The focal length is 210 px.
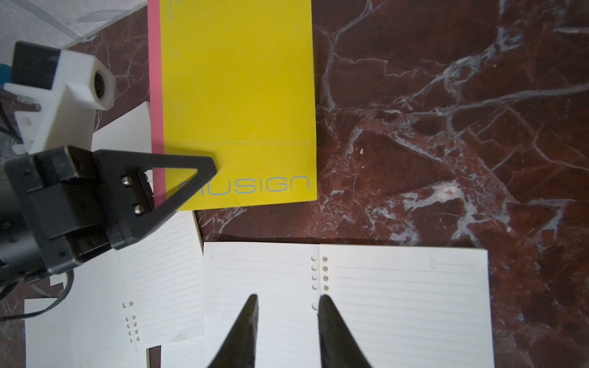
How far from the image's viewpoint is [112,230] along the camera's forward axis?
0.145 meters

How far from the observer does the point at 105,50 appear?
0.358 meters

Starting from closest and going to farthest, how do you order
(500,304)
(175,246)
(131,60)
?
(500,304)
(175,246)
(131,60)

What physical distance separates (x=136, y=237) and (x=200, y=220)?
0.138 metres

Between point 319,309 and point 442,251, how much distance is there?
0.552 ft

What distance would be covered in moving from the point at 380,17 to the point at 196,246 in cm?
33.8

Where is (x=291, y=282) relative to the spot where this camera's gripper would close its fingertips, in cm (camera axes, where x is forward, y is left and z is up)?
(14.3, -0.3, -5.4)

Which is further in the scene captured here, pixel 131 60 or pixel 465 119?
pixel 131 60

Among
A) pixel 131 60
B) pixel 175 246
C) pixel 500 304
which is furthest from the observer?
pixel 131 60

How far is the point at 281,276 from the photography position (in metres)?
0.243

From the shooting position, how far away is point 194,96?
18.1cm

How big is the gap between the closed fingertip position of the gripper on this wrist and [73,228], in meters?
0.129

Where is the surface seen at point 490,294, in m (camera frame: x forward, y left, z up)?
(0.187, -0.183, -0.093)

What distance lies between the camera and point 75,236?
123 millimetres

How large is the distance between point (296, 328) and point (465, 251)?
186 mm

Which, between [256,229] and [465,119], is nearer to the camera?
[465,119]

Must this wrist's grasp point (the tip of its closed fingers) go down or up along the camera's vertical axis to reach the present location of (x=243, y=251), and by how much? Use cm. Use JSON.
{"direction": "down", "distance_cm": 2.7}

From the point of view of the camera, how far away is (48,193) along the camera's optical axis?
11.5cm

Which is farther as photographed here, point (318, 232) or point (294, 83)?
point (318, 232)

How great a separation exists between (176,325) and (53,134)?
10.26 inches

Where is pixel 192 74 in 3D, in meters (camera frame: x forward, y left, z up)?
(0.180, 0.084, 0.089)

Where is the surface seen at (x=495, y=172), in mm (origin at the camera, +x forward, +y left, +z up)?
(188, -189, 11)

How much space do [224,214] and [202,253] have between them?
57 mm

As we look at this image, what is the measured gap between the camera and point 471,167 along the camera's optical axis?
194 millimetres

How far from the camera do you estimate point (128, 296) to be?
12.37 inches

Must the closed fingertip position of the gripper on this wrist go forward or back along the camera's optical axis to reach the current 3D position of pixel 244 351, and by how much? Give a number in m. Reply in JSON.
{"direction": "back", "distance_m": 0.030}

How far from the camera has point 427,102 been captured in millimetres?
206
